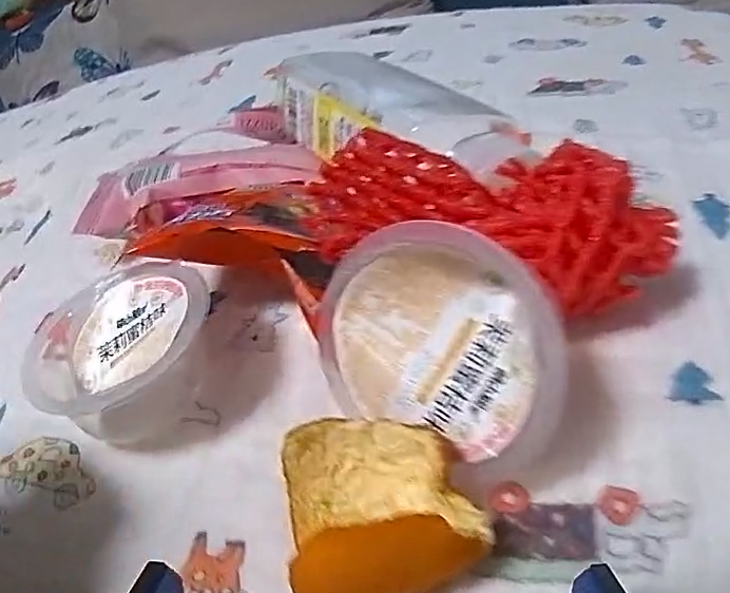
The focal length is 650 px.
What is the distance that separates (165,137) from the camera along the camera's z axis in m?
0.421

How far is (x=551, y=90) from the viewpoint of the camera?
358 mm

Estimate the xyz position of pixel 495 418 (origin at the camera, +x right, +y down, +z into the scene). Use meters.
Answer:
(0.032, 0.029, 0.155)

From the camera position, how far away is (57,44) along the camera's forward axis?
125.1 centimetres

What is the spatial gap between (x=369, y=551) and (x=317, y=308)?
75 millimetres

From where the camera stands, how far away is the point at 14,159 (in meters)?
0.499

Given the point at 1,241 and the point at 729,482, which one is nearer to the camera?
the point at 729,482

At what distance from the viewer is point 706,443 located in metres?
0.159

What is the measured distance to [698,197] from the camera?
0.249m

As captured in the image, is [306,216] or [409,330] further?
[306,216]

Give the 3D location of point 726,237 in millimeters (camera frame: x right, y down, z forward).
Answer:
(139, -27, 225)

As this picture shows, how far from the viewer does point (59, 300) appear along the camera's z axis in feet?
0.949

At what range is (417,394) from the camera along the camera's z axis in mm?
165

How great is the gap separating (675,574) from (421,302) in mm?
94

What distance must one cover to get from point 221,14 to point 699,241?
1.095 metres

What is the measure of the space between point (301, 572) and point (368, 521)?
2.0 centimetres

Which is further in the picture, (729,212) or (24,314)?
(24,314)

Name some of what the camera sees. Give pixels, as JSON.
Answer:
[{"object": "red net", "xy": [507, 210]}]
